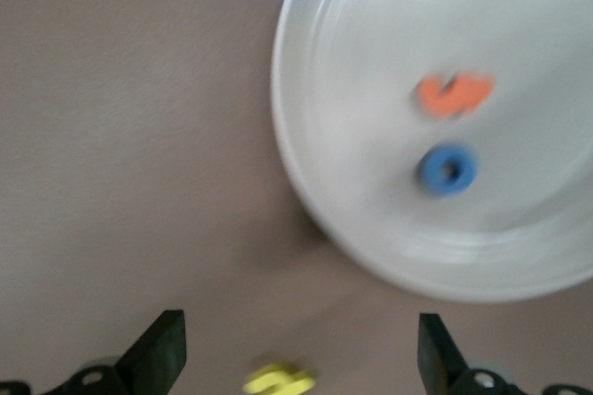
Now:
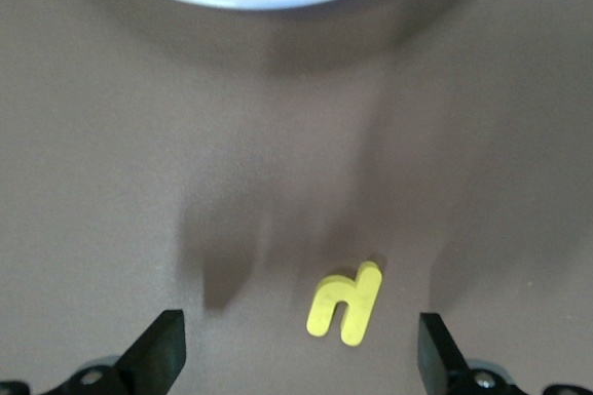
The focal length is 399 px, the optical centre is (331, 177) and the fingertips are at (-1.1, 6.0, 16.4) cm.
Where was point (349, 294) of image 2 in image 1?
[286, 383]
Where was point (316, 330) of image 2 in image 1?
[248, 390]
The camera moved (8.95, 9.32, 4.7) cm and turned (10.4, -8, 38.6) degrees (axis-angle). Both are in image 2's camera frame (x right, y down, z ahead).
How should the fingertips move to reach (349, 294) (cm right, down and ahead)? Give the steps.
In image 1: (286, 383)
Lens distortion: small
Without the rotation = (286, 383) rotated by (-10.4, 8, -38.6) degrees = (519, 446)
Parallax in x = 519 − 349 = 170 px
Pixels from centre = 519 − 331 = 188 px
Depth = (focal length × move right − pixels from centre × move ahead) / parallax = (399 × 8.95 − 188 × 4.7) / 170 = (3571.05 − 883.6) / 170 = 2687.45 / 170 = 15.8 cm
Right of the camera = (x − centre x) × depth / focal length = (349 − 331) × 15.8 / 399 = 0.7 cm
Down from the camera = (y − centre y) × depth / focal length = (294 − 177) × 15.8 / 399 = 4.6 cm
From the fingertips = (right, down, depth) − fingertips = (0.7, 4.6, 15.8) − (-1.1, 6.0, 16.4) = (1.8, -1.4, -0.6) cm
Between the fingers? maybe
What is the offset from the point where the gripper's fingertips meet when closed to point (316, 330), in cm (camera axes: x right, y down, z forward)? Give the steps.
In image 1: (248, 390)
Lens distortion: small
Without the rotation = (248, 390) rotated by (-10.4, 8, -38.6) degrees = (490, 478)
Parallax in x = 490 − 316 = 174 px
Pixels from centre = 490 − 331 = 159 px
Depth = (focal length × move right − pixels from centre × move ahead) / parallax = (399 × 8.95 − 159 × 4.7) / 174 = (3571.05 − 747.3) / 174 = 2823.75 / 174 = 16.2 cm
Right of the camera = (x − centre x) × depth / focal length = (316 − 331) × 16.2 / 399 = -0.6 cm
Down from the camera = (y − centre y) × depth / focal length = (330 − 177) × 16.2 / 399 = 6.2 cm
From the fingertips = (right, down, depth) − fingertips = (-0.6, 6.2, 16.2) − (-1.1, 6.0, 16.4) = (0.5, 0.2, -0.2) cm
Between the fingers? yes
